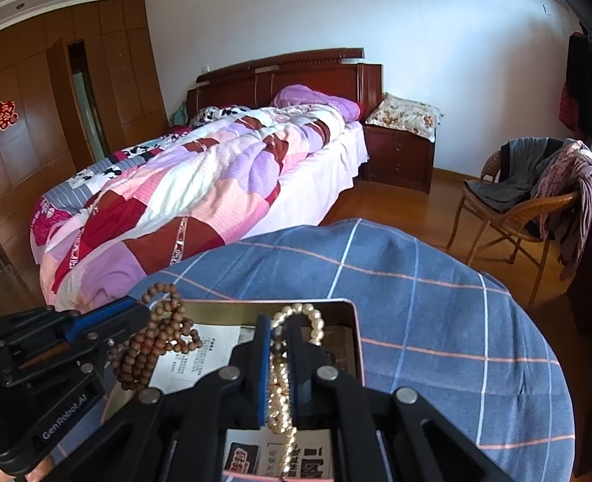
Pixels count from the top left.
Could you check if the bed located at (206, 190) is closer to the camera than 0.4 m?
no
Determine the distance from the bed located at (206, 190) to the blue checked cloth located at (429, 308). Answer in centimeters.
62.2 cm
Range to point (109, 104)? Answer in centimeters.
207.6 cm
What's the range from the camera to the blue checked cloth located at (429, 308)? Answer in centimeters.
24.1 cm
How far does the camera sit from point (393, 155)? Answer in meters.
1.703 m
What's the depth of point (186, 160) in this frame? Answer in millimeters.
753 mm
